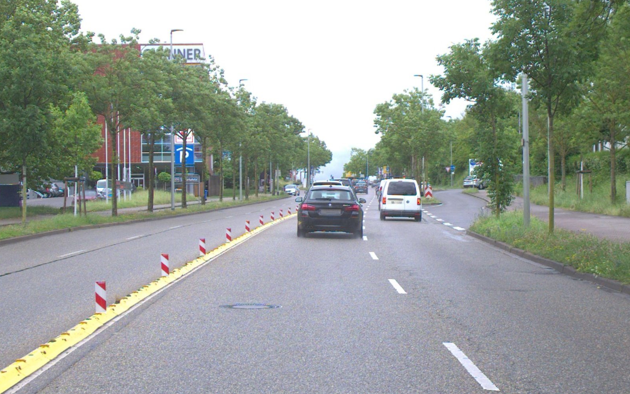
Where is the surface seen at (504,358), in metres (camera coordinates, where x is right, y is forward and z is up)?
(1.68, 12.07, -1.42)

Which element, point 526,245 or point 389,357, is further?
point 526,245

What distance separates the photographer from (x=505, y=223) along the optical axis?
38.1m

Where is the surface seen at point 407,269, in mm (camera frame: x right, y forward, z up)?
(1668, 24633, -1305)

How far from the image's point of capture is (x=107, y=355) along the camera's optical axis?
38.8ft

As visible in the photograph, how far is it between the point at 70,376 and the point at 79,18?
63.8m

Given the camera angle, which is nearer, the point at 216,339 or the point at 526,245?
the point at 216,339

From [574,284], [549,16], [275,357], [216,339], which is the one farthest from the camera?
[549,16]

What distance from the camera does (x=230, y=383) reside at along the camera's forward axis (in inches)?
407

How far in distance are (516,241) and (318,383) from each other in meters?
24.3

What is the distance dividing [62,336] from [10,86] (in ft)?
98.7

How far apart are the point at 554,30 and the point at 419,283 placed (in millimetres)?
12462

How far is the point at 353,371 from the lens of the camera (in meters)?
11.1

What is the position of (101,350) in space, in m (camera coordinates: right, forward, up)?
(-1.90, 12.11, -1.36)

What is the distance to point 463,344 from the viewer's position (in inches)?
515

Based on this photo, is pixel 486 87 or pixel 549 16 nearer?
pixel 549 16

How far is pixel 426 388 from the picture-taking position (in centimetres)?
1016

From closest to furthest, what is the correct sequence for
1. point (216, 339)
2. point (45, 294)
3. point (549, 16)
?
point (216, 339) → point (45, 294) → point (549, 16)

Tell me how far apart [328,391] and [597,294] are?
33.6 feet

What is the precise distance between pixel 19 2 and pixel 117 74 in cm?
606

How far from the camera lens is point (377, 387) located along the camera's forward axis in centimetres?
1028

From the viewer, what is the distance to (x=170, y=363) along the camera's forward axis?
11.3 metres

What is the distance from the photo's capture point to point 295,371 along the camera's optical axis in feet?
36.9
